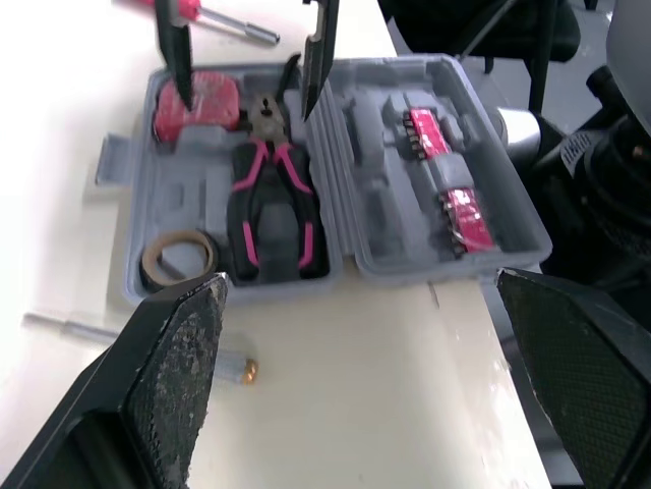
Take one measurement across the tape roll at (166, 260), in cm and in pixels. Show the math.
Real size ≈ 4.0 cm
Edges: (140, 269), (215, 244)
Size in pixels = √((215 − 140)² + (269 − 244)²) = 79 px
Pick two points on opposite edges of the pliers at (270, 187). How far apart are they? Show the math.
Real size ≈ 4.8 cm
Edges: (231, 193), (310, 182)
Size in pixels = √((310 − 231)² + (193 − 182)²) = 80 px
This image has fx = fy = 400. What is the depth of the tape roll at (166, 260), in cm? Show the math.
Depth = focal length × real size / size in pixels = 400 × 4.0 / 79 = 20.3 cm
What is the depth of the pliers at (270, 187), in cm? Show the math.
Depth = focal length × real size / size in pixels = 400 × 4.8 / 80 = 24.0 cm
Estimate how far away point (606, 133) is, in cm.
29.6
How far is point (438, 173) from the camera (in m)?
0.26
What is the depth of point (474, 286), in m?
0.24
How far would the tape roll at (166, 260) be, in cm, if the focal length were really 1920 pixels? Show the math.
Depth = focal length × real size / size in pixels = 1920 × 4.0 / 79 = 97.2 cm
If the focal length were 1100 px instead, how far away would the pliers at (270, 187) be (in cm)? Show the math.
Depth = focal length × real size / size in pixels = 1100 × 4.8 / 80 = 66.0 cm
